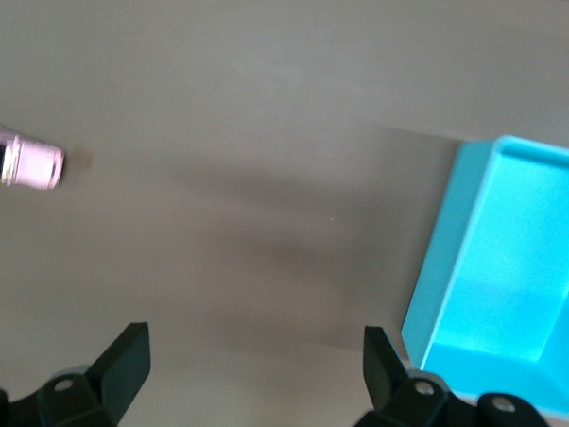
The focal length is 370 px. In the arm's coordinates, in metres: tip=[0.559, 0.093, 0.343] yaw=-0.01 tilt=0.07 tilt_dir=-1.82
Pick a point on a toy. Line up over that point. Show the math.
Toy: at (30, 165)
Where the gripper would land: (277, 198)
Error right in the picture ~ -0.316 m
Error up in the picture ~ 0.051 m
Picture right, in the arm's axes = (cos(yaw), sin(yaw)) = (cos(-0.01), sin(-0.01)) = (1.000, -0.010)
Picture up, in the arm's axes = (-sin(yaw), cos(yaw)) = (0.010, 1.000)
Move = error right * picture right + error up * picture up = -0.316 * (1.000, -0.010) + 0.051 * (0.010, 1.000) = (-0.315, 0.054) m
Target = tip + move = (0.559, 0.093) + (-0.315, 0.054) = (0.244, 0.147) m
Length of the move = sqrt((-0.315)**2 + 0.054**2) = 0.320 m
Already lined up (within 0.02 m)? 0.320 >= 0.02, so no
